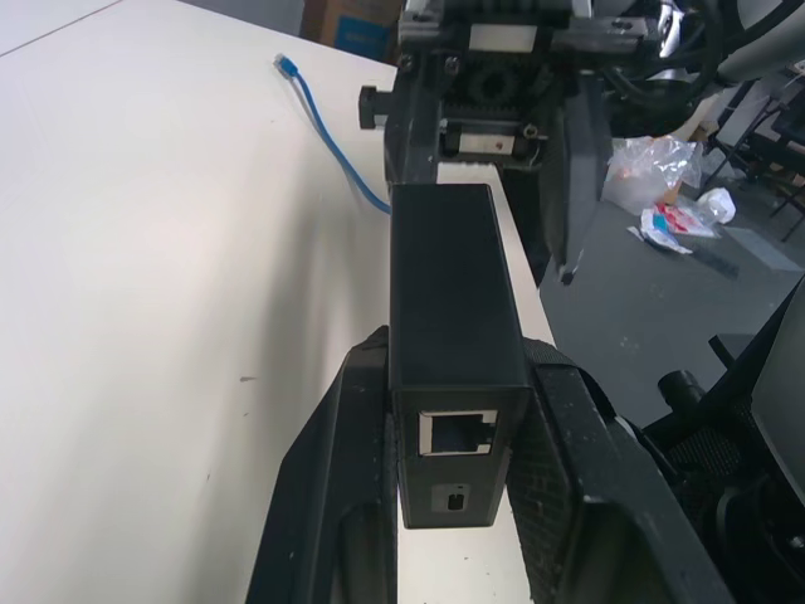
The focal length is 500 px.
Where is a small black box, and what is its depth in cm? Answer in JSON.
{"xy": [459, 386], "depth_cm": 6.7}
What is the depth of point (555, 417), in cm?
6.8
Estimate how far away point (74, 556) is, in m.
0.146
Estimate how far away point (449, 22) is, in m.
0.143
